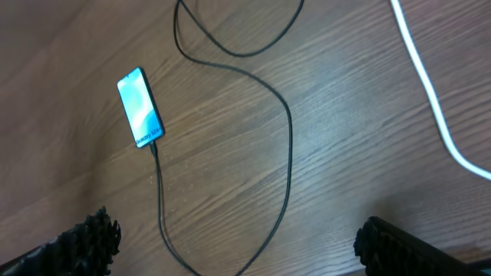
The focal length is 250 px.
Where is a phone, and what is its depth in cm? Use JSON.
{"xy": [133, 87], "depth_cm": 52.0}
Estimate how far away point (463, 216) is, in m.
0.315
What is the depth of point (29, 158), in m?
0.673
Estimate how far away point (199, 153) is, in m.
0.467
